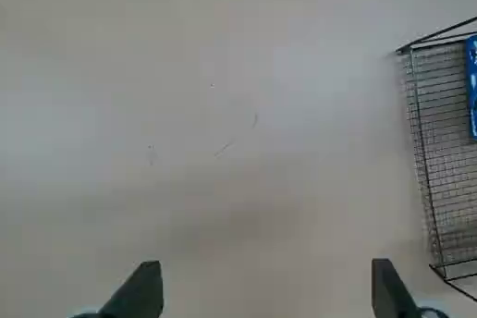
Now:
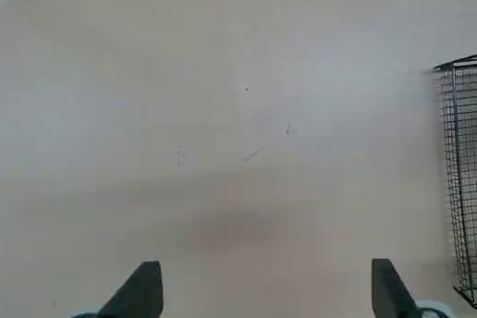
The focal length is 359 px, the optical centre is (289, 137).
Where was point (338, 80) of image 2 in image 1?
[301, 69]
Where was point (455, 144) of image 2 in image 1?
[420, 125]
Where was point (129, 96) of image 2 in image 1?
[93, 98]
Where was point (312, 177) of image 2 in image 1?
[282, 167]
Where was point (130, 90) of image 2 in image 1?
[94, 92]
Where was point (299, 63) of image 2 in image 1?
[261, 54]
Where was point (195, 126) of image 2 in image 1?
[161, 123]
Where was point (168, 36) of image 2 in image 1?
[127, 35]
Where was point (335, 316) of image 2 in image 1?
[313, 301]
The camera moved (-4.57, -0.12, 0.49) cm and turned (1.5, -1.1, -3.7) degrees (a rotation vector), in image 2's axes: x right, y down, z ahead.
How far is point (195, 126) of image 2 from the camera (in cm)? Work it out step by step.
Match in image 1: (161, 123)
Lens distortion: small
With the camera's turn undone = (161, 123) rotated by (-1.5, 1.1, 3.7) degrees = (170, 125)
Disparity in x = 170 − 195 = -25 px
Pixels from centre = 170 − 289 = -119 px
Depth = (focal length × move right − pixels from centre × move ahead) ÷ disparity = (359 × (-4.57) − (-119) × 0.49) ÷ (-25) = (-1640.63 − (-58.31)) ÷ (-25) = -1582.32 ÷ (-25) = 63.3 cm
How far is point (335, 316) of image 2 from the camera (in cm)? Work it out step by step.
Match in image 1: (313, 301)
Lens distortion: small
With the camera's turn undone = (313, 301) rotated by (-1.5, 1.1, 3.7) degrees = (309, 314)
Disparity in x = 309 − 335 = -26 px
Pixels from centre = 309 − 289 = 20 px
Depth = (focal length × move right − pixels from centre × move ahead) ÷ disparity = (359 × (-4.57) − 20 × 0.49) ÷ (-26) = (-1640.63 − 9.8) ÷ (-26) = -1650.43 ÷ (-26) = 63.5 cm
